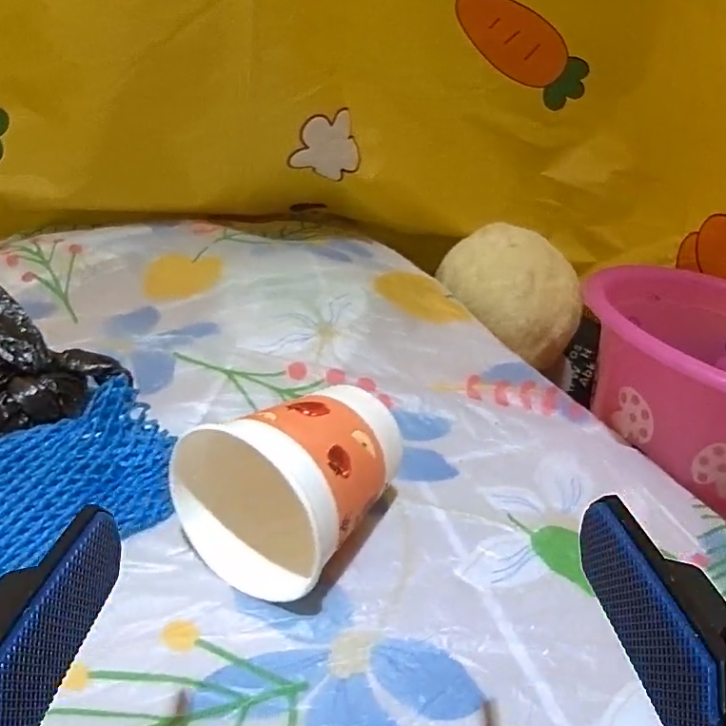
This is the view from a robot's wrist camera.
Input: Guess the length of the paper cup. Use inches. Just the number.
Output: 3.7
Input: Do you know how wide the paper cup is? Use inches. Just the number.
Output: 2.5
Input: What's the depth of the paper cup in this frame? Use inches. Just the number.
Output: 7.8
